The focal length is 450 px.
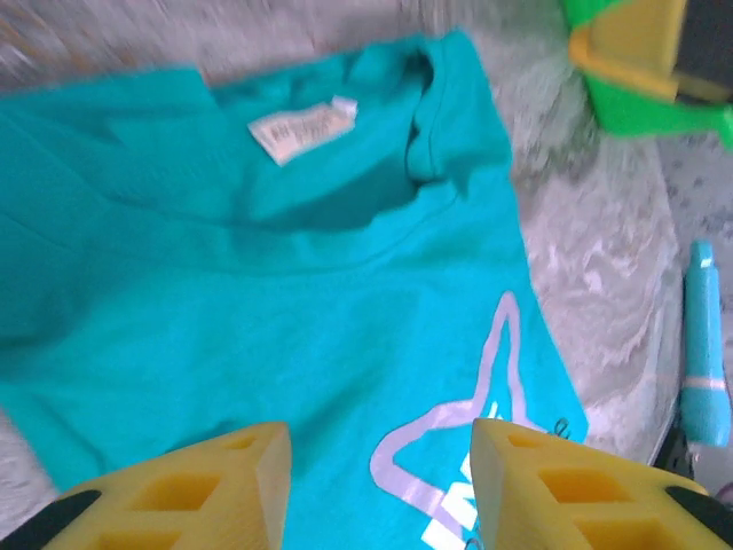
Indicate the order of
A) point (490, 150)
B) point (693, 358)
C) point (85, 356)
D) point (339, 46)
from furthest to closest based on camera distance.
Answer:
point (693, 358)
point (490, 150)
point (339, 46)
point (85, 356)

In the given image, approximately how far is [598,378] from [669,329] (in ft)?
0.609

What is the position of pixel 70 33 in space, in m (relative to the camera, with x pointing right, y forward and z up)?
(-0.097, 0.143, 0.078)

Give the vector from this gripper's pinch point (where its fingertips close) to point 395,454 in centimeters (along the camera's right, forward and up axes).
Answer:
(0.9, 9.8, -4.1)

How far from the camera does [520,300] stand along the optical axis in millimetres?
265

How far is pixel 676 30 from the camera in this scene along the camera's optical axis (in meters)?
0.170

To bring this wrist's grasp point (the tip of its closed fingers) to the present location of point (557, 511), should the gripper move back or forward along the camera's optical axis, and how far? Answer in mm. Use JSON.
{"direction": "back", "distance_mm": 35}

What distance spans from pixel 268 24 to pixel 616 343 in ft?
1.236

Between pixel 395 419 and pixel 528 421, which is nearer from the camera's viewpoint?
pixel 395 419

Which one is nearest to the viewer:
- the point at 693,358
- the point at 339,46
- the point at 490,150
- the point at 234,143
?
the point at 234,143

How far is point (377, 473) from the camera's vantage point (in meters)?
0.184

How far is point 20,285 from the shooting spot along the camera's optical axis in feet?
0.383

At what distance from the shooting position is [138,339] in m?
0.132

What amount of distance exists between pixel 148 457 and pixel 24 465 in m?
0.034

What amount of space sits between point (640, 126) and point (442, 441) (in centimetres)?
32.2

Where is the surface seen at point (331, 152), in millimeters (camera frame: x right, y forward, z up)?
(-16, 173, 47)

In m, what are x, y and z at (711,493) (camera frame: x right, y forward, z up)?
(0.428, 0.561, -0.274)

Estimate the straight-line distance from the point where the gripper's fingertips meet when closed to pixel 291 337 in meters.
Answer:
0.078

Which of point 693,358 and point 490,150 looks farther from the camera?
point 693,358

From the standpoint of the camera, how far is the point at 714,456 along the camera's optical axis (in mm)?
577

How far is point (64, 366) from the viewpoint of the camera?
12.0cm

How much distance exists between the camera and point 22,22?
0.136 m

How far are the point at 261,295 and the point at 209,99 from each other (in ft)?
0.230

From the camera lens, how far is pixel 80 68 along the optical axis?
0.145 m

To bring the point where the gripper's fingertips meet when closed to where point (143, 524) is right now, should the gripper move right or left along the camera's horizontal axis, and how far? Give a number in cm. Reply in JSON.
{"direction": "left", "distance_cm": 3.1}

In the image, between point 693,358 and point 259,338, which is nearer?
point 259,338

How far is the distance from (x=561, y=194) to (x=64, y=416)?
34.0 cm
